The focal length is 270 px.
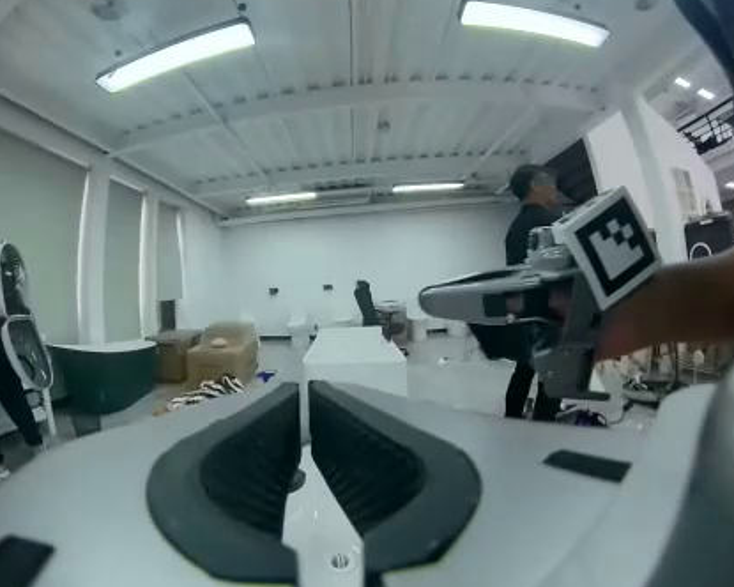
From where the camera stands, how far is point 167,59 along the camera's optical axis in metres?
0.886

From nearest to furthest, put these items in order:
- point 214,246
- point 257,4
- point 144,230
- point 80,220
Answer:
point 257,4, point 80,220, point 144,230, point 214,246

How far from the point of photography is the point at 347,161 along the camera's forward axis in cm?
361.1

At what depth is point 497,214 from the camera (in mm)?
4909

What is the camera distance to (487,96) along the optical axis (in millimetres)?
2092

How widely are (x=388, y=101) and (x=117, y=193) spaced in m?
3.319

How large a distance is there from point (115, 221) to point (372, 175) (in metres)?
3.595

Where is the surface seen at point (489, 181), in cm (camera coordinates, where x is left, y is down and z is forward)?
(-225.5, -189.3, 447.6)

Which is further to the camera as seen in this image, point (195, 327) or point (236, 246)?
point (236, 246)

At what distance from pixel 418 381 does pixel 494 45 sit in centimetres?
333.3

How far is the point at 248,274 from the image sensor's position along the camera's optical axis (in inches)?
182.02

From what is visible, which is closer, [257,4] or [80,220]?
[257,4]

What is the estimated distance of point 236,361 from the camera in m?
2.549

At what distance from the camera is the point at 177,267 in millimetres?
3511

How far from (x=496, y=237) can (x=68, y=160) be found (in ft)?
21.375

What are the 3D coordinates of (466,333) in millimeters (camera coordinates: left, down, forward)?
(-1824, 750, 5048)

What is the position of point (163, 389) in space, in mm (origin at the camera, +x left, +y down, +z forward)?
(2124, 1173, 2347)

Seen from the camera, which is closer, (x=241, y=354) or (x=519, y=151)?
(x=241, y=354)

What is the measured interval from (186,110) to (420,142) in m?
2.866

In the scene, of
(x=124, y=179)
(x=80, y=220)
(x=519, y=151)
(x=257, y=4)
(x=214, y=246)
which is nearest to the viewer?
(x=257, y=4)

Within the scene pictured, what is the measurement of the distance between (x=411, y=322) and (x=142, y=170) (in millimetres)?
4846

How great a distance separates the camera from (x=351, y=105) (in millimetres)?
2016

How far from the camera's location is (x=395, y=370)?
1950mm
